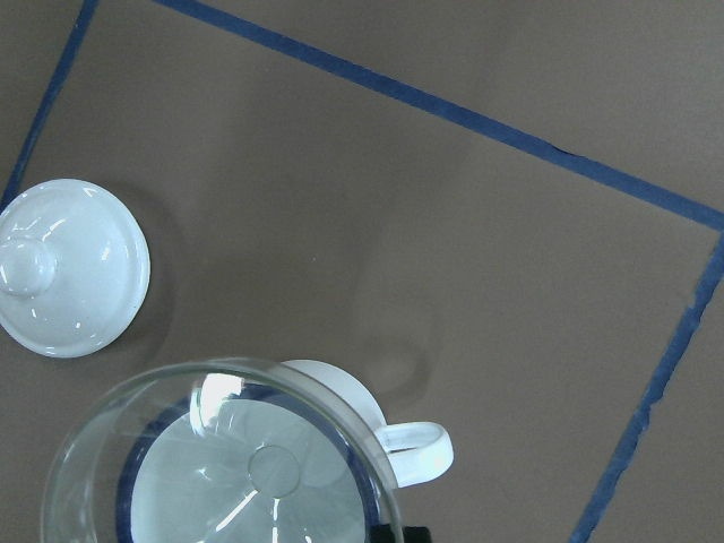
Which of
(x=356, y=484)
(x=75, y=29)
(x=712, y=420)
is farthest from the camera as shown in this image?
(x=75, y=29)

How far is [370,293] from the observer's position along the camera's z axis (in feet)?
0.97

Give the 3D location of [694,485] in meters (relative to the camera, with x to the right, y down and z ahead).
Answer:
(0.172, 0.110, 0.270)

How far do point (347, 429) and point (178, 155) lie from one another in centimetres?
19.9

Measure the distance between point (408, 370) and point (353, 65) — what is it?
0.17 metres

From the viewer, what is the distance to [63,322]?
30.7cm

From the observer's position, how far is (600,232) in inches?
10.91

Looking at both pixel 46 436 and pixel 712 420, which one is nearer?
pixel 712 420

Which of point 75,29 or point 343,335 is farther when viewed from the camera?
point 75,29

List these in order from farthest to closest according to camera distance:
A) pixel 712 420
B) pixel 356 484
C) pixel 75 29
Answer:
pixel 75 29 > pixel 712 420 > pixel 356 484

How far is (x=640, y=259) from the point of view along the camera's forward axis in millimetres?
274

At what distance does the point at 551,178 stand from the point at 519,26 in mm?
84

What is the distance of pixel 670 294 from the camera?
0.27 meters

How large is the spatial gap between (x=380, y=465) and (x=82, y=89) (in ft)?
0.94

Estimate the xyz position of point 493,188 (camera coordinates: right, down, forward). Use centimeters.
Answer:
(7.2, -4.6, 28.5)

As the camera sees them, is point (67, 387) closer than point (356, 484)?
No

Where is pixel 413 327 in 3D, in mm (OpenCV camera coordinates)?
(29, 30, 292)

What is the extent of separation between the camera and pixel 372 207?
0.29m

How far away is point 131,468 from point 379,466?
10.3cm

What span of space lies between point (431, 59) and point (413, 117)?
0.03 metres

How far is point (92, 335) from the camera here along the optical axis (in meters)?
0.31

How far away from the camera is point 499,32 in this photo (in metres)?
0.28

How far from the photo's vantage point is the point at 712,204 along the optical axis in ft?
0.88
